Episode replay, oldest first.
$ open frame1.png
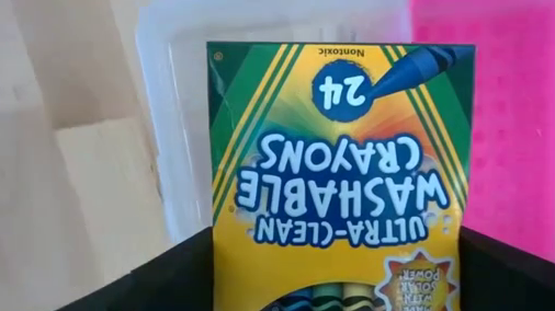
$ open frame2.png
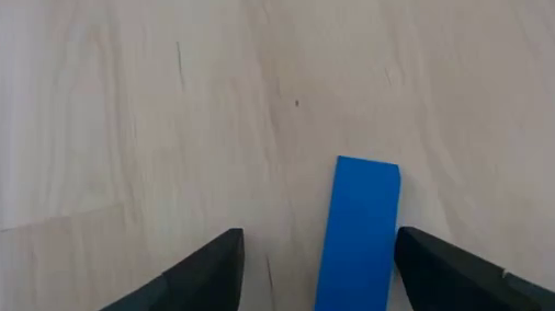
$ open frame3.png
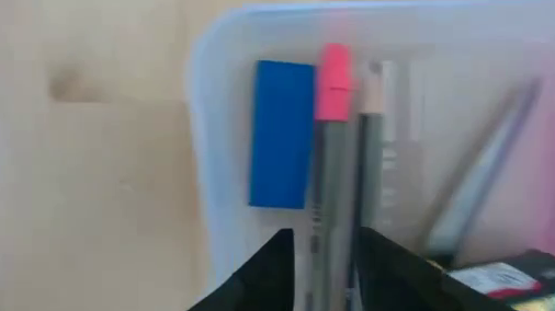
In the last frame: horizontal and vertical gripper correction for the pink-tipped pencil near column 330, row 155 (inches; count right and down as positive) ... (0, -1)
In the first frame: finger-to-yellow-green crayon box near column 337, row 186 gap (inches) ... 1
